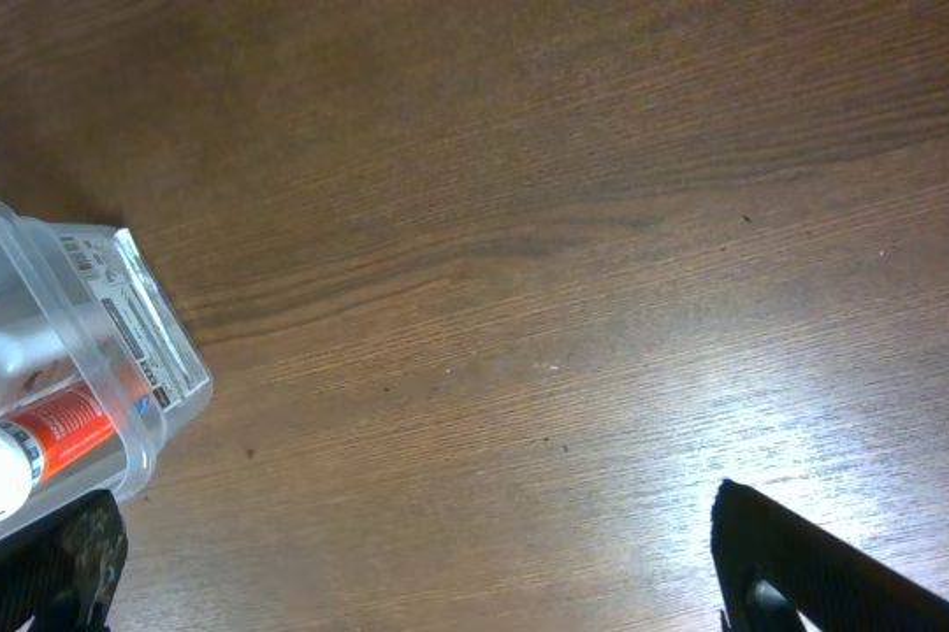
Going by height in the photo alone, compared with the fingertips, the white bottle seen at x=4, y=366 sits higher.
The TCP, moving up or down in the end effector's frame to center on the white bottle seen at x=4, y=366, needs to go 0.04 metres down.
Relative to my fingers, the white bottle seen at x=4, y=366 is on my left.
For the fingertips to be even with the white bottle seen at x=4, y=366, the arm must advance 0.12 metres.
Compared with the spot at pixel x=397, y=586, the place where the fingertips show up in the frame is higher.
